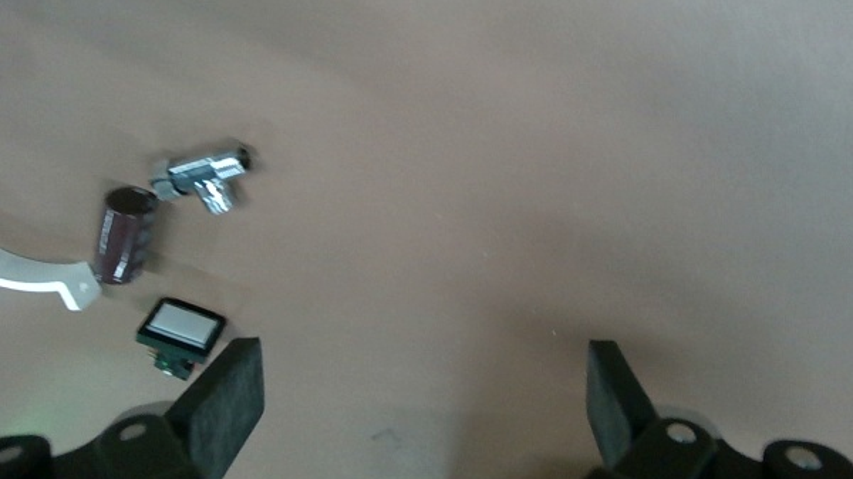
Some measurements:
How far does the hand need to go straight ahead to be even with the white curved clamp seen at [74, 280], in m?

For the fingertips to be even with the white curved clamp seen at [74, 280], the arm must advance 0.208 m.

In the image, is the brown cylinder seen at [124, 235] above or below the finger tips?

In the image, the brown cylinder seen at [124, 235] is above the finger tips.

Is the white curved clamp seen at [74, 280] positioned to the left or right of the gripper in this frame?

To center on the white curved clamp seen at [74, 280], the arm must translate left.

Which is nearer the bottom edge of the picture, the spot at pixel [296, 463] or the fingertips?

The spot at pixel [296, 463] is closer to the bottom edge than the fingertips.

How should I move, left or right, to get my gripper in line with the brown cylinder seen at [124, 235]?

To center on the brown cylinder seen at [124, 235], the arm must translate left.

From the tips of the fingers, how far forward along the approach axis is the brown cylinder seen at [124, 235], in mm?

The approach-axis offset between the TCP and the brown cylinder seen at [124, 235] is 183 mm.

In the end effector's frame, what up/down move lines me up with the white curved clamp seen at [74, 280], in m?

The up/down move of the end effector in its own frame that lines it up with the white curved clamp seen at [74, 280] is 0.038 m down.

